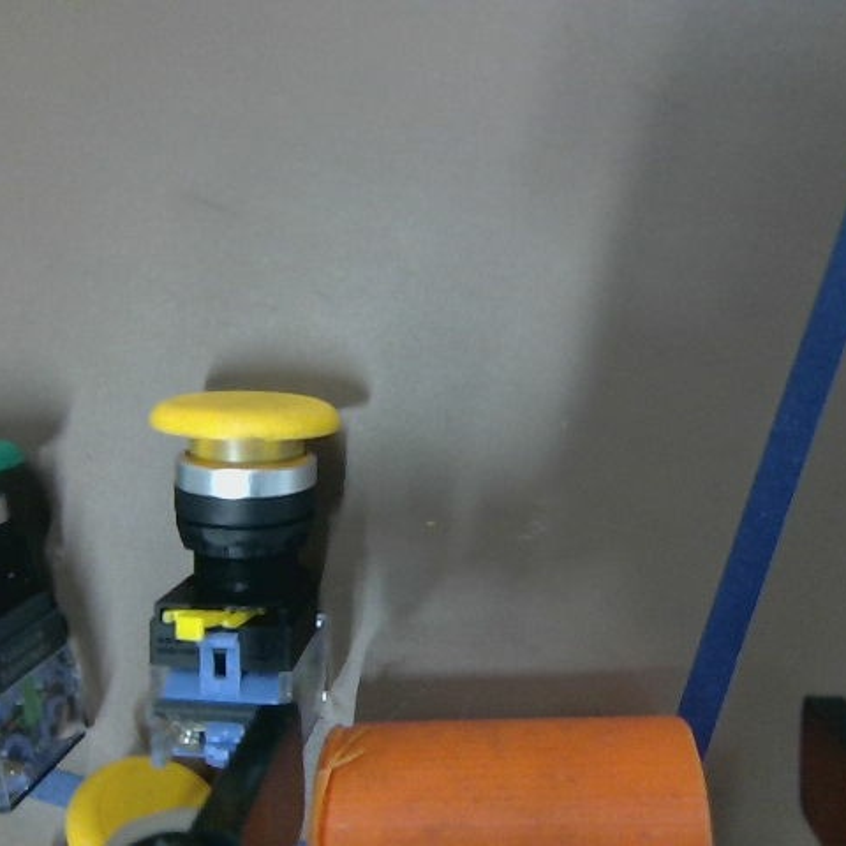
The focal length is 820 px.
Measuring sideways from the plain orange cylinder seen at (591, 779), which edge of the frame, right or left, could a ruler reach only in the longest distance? left
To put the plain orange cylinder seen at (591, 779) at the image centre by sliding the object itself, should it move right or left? left
